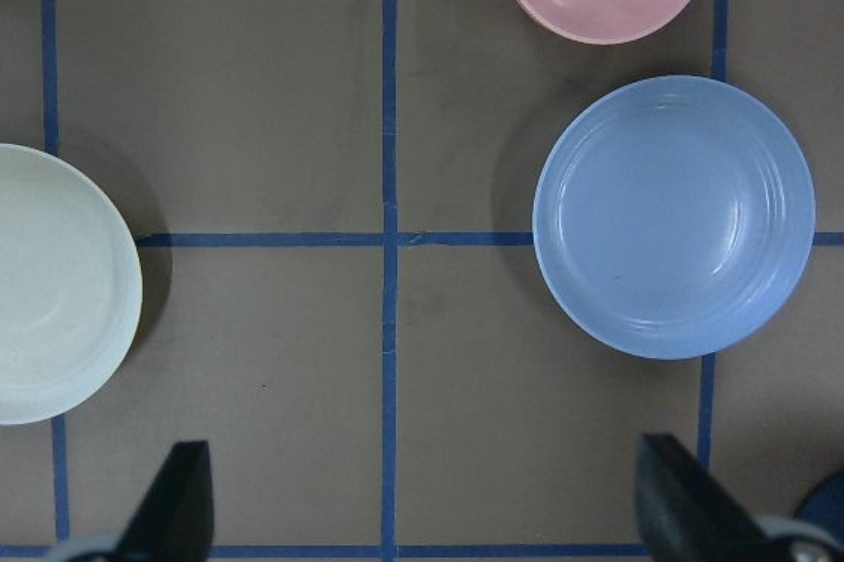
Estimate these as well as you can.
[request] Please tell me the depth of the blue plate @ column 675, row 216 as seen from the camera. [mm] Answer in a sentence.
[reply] Along the camera's viewing axis, the blue plate @ column 675, row 216 is 511 mm out.
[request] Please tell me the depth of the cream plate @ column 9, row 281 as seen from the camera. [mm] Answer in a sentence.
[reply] Along the camera's viewing axis, the cream plate @ column 9, row 281 is 508 mm out.
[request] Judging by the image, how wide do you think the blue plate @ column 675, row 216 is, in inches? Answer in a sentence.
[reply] Edge to edge, the blue plate @ column 675, row 216 spans 7.8 in.
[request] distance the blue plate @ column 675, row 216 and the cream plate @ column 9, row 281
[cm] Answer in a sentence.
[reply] A straight line from the blue plate @ column 675, row 216 to the cream plate @ column 9, row 281 would be 48.8 cm long.
